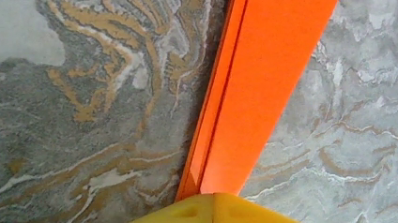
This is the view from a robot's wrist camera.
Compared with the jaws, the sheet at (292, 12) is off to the right.
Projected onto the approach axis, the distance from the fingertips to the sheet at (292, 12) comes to 1.3in.
